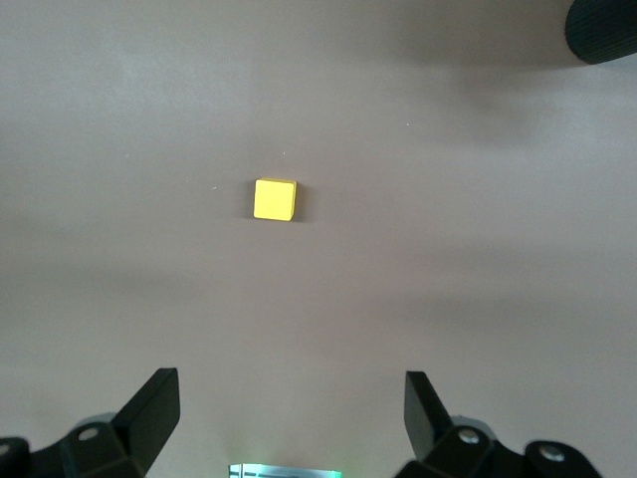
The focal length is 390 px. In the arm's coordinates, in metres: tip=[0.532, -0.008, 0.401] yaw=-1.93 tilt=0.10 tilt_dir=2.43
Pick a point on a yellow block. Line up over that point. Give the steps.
Yellow block: at (275, 194)
Spot straight below the gripper: (320, 223)
Gap right in the image ≈ -0.056 m
Gap up in the image ≈ 0.047 m
Image right, in the arm's axes = (cos(yaw), sin(yaw)) = (cos(-1.93), sin(-1.93)) = (-0.352, -0.936)
Image up, in the arm's axes = (-sin(yaw), cos(yaw)) = (0.936, -0.352)
Move = gap right × image right + gap up × image up = -0.056 × (-0.352, -0.936) + 0.047 × (0.936, -0.352) = (0.064, 0.036) m
Goal = tip + move = (0.532, -0.008) + (0.064, 0.036) = (0.596, 0.028) m
Length of the move = √(0.064² + 0.036²) = 0.073 m
Already lined up (within 0.02 m)? 0.073 ≥ 0.02, so no
